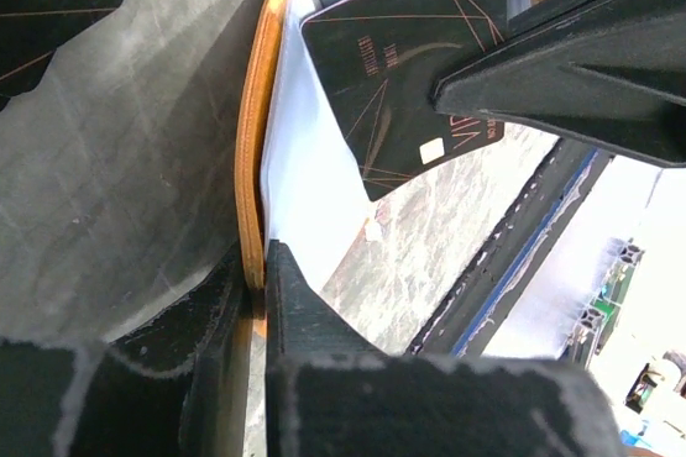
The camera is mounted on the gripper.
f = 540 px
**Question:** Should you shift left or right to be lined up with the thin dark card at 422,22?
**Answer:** right

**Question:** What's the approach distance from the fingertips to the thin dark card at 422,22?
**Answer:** 4.6 centimeters

